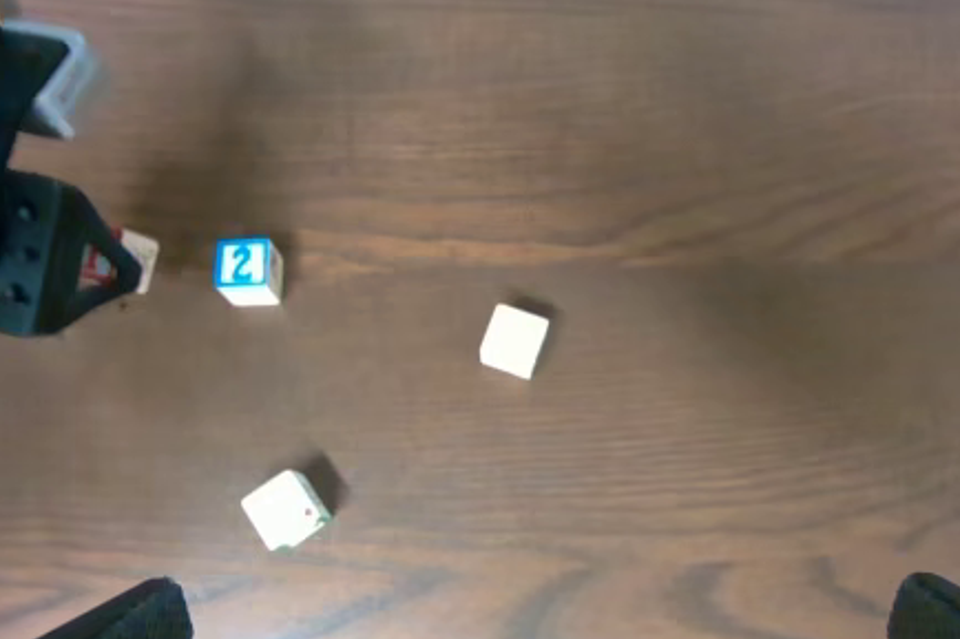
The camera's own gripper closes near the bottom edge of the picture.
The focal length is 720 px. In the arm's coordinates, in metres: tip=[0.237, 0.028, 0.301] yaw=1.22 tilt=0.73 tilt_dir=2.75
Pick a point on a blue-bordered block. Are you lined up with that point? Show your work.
Blue-bordered block: pixel (248, 257)
Where the gripper would land, going straight down: (510, 599)
Error right in the picture ≈ -0.150 m
Error up in the picture ≈ 0.184 m
Picture right, in the arm's axes = (cos(yaw), sin(yaw)) = (cos(1.22), sin(1.22)) = (0.344, 0.939)
Picture up, in the arm's axes = (-sin(yaw), cos(yaw)) = (-0.939, 0.344)
Move = error right · picture right + error up · picture up = -0.150 · (0.344, 0.939) + 0.184 · (-0.939, 0.344) = (-0.224, -0.078) m
New position = tip + move = (0.237, 0.028) + (-0.224, -0.078) = (0.013, -0.050) m
Distance to move = √((-0.224)² + (-0.078)²) = 0.237 m
Lined up (within 0.02 m)? 0.237 ≥ 0.02, so no
